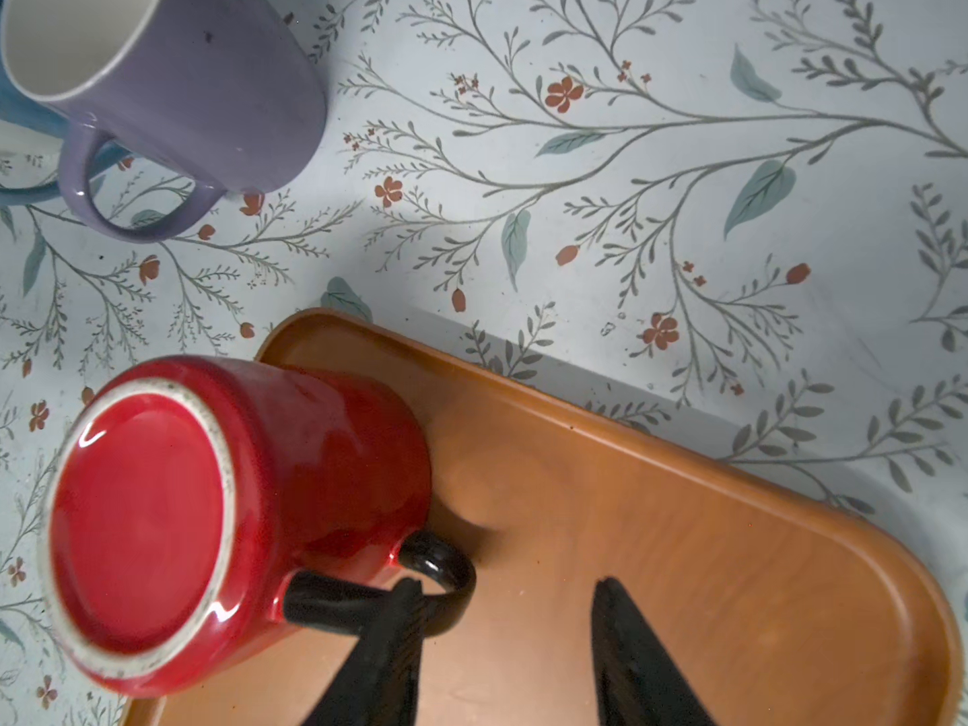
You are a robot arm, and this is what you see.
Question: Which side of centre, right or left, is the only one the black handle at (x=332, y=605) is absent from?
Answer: right

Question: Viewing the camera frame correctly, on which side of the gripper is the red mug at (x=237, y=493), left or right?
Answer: left

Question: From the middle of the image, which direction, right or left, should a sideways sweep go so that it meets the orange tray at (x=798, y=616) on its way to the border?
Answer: right

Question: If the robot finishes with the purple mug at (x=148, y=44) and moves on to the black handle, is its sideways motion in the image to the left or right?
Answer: right

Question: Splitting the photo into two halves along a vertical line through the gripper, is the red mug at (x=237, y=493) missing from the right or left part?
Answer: right

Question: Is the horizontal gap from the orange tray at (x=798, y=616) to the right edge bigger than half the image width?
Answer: no

